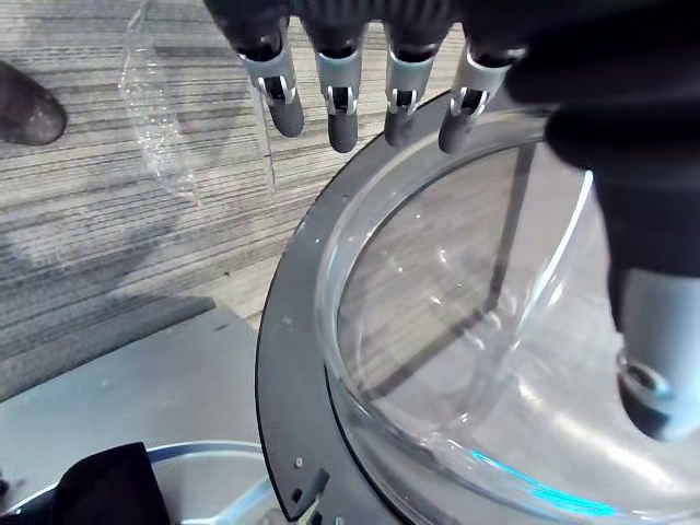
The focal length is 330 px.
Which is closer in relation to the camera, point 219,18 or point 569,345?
point 219,18

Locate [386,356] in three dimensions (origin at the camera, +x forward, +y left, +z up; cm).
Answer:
(23.8, -1.8, -6.2)

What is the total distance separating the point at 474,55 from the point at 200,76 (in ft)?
1.553

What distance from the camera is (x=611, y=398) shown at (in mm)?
217

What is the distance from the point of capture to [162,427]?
0.314 meters

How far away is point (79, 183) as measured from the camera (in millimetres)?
378

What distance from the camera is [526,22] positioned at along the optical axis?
0.051 m

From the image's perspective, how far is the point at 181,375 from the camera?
38.4 cm

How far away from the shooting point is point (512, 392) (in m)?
0.232

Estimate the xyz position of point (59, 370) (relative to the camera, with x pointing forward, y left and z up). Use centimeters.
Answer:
(41.4, 38.7, -12.7)

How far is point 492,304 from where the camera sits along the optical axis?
258 millimetres

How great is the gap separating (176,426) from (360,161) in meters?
0.300

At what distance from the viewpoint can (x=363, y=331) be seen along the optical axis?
0.196m

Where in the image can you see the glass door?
(436, 329)

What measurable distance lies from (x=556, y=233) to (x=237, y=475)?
311 mm

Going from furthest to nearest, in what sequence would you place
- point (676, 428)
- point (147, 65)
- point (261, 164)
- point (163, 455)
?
point (261, 164) → point (147, 65) → point (163, 455) → point (676, 428)

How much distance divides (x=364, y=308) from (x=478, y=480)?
11.5cm

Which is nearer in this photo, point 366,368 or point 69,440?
point 366,368
